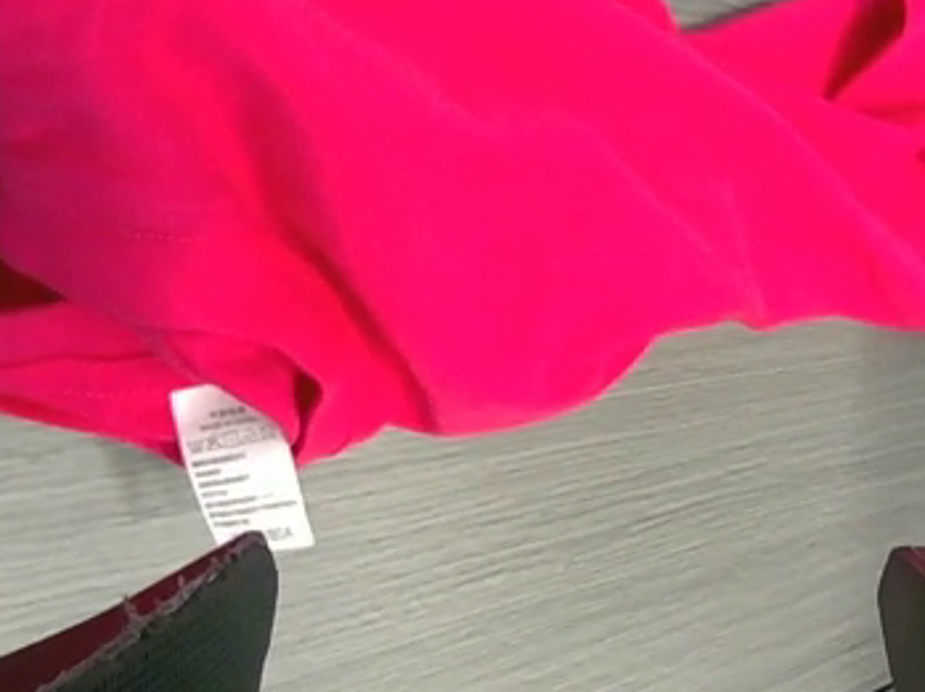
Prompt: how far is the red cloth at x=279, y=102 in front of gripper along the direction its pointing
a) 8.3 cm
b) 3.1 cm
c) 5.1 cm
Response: a) 8.3 cm

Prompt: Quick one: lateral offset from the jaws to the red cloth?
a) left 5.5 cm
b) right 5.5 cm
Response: a) left 5.5 cm

